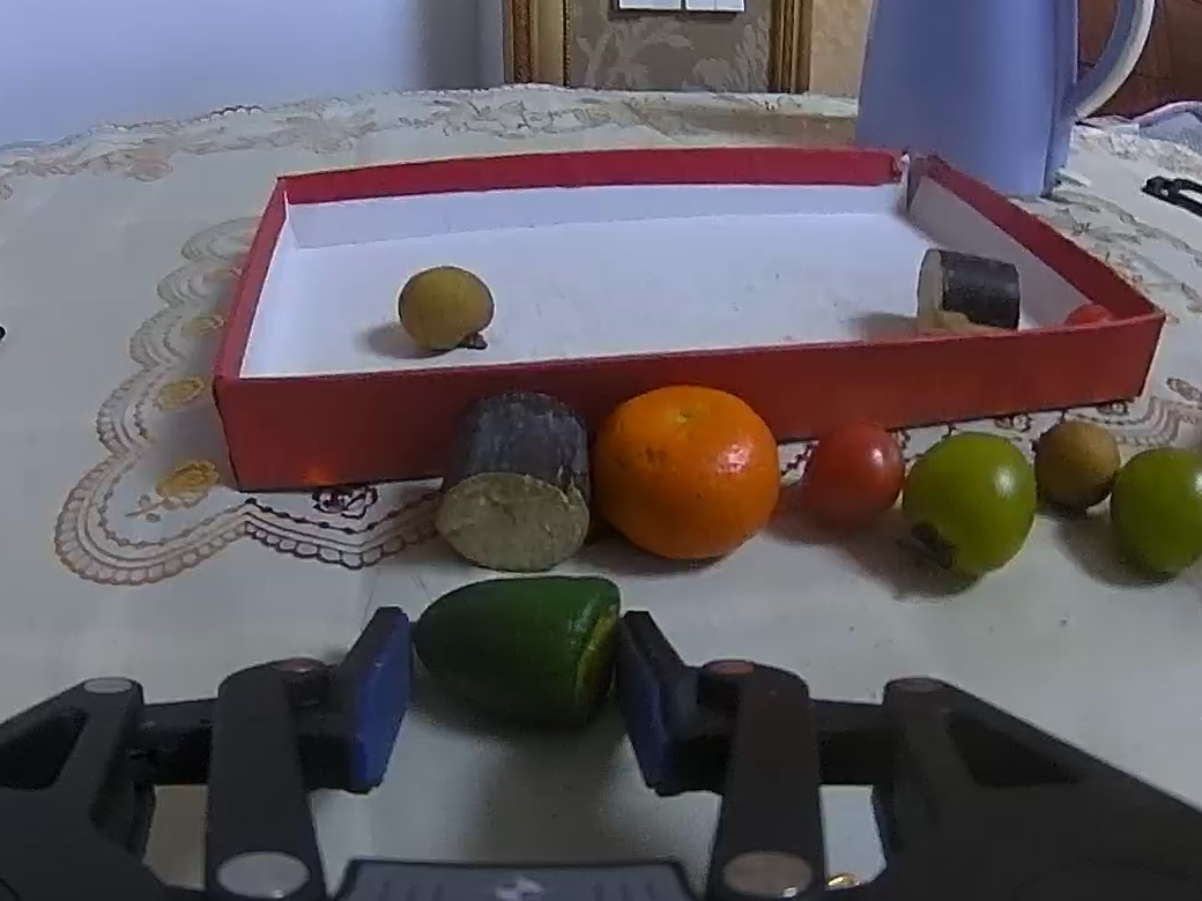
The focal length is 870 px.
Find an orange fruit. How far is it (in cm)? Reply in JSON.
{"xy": [685, 463], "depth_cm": 18.5}
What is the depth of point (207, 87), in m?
0.879
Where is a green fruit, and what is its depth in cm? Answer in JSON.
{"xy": [967, 499], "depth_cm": 17.6}
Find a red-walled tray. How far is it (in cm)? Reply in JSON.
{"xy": [319, 401], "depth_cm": 20.6}
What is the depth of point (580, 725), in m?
0.152
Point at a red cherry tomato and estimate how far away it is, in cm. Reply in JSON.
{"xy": [852, 474], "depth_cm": 19.6}
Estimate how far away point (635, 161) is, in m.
0.376
